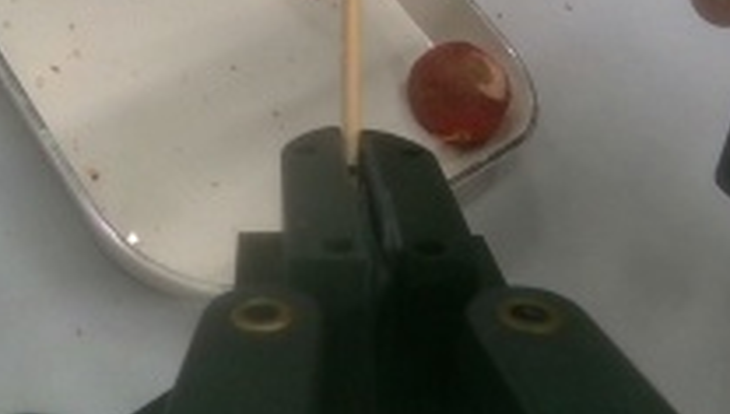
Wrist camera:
Q1. What's the depth of point <608, 226> in this frame in cm? A rough figure will do.
A1. 25 centimetres.

Q2. What's the depth of point <152, 26> in this frame in cm? A rough figure will do.
A2. 19 centimetres.

Q3. What's the depth of point <135, 373> in this frame in cm? A rough figure will do.
A3. 14 centimetres.

Q4. What's the depth of point <556, 331> in this frame in cm? A rough figure will do.
A4. 7 centimetres.

Q5. What's the depth of point <247, 40> in this frame in cm? A rough figure will do.
A5. 20 centimetres.

Q6. What's the depth of point <100, 285> in this frame in cm? A rough figure will do.
A6. 15 centimetres.

